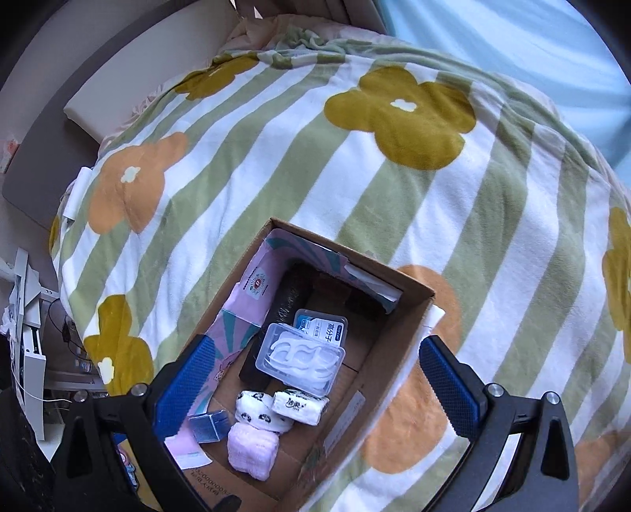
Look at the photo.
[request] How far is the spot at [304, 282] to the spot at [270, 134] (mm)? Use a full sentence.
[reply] Between the spot at [304, 282] and the spot at [270, 134], the distance is 258 millimetres.
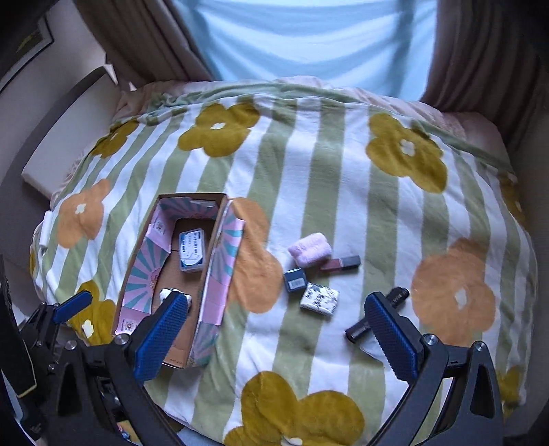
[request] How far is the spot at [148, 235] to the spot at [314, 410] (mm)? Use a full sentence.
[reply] Between the spot at [148, 235] and the spot at [314, 410], the distance is 473 millimetres.
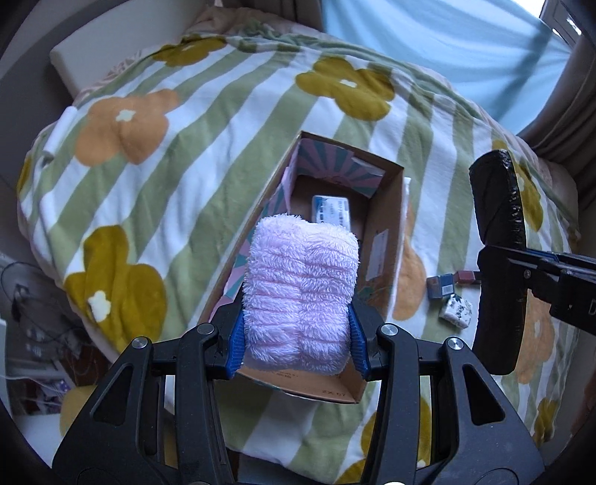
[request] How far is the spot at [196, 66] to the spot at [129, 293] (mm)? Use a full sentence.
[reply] Between the spot at [196, 66] and the spot at [129, 293], the distance is 645 millimetres.
